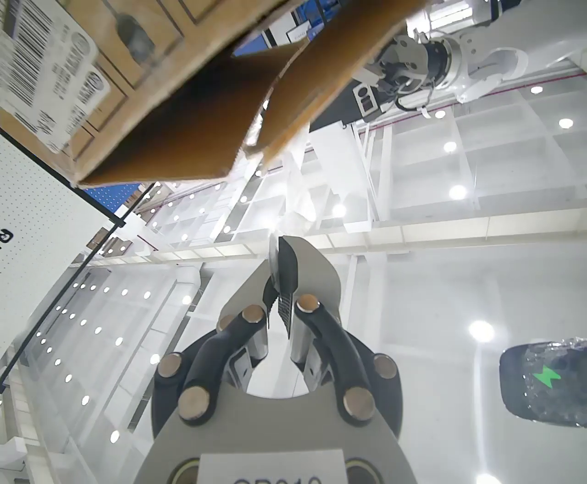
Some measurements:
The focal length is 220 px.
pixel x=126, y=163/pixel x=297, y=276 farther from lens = pixel x=126, y=163
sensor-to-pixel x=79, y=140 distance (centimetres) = 10.7
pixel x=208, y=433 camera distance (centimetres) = 4.9
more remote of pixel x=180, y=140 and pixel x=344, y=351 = pixel x=180, y=140
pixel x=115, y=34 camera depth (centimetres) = 6.6
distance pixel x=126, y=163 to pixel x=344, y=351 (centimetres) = 16.7
